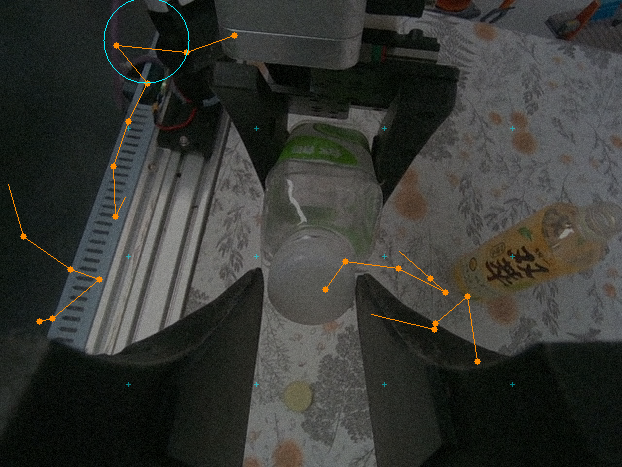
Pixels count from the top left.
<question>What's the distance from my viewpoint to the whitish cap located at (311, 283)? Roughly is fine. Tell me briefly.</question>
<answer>I'd estimate 0.14 metres.</answer>
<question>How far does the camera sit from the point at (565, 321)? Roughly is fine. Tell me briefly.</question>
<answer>It's roughly 0.48 metres from the lens.</answer>
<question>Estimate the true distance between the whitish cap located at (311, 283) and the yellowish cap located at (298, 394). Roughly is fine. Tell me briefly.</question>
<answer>Best guess: 0.31 metres.</answer>
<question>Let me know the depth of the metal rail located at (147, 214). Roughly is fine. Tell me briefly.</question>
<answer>It's about 0.46 metres away.</answer>
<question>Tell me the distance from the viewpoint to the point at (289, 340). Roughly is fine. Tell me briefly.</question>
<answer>It's roughly 0.43 metres from the lens.</answer>
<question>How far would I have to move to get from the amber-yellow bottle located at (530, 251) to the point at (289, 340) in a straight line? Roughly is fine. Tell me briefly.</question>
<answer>Close to 0.26 metres.</answer>
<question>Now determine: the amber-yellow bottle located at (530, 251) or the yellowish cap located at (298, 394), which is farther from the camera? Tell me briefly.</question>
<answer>That would be the yellowish cap.</answer>
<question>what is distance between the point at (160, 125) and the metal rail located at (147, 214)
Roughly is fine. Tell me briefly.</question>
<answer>Straight line: 0.12 metres.</answer>
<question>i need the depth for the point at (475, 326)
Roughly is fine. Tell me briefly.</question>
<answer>Looks like 0.46 metres.</answer>
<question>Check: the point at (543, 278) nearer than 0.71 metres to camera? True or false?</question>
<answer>True.</answer>
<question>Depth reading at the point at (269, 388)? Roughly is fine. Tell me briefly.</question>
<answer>Somewhere near 0.41 metres.</answer>
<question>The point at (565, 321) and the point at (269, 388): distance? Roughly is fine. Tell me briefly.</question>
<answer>Close to 0.38 metres.</answer>
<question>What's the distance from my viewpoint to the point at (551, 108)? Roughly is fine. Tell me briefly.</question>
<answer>It's roughly 0.60 metres from the lens.</answer>
